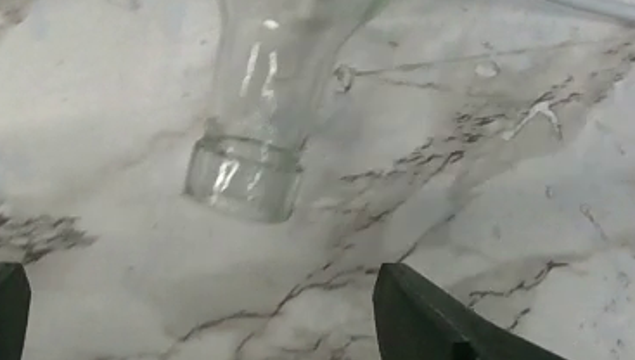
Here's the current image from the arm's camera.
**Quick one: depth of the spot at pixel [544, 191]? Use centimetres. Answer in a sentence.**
Relative to the camera, the spot at pixel [544, 191] sits at a depth of 22.3cm.

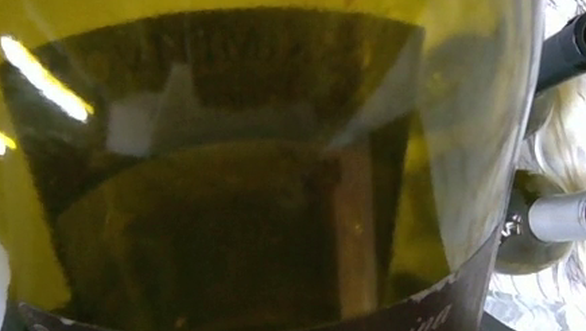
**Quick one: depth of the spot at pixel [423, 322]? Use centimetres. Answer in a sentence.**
Relative to the camera, the spot at pixel [423, 322] sits at a depth of 6.6cm.

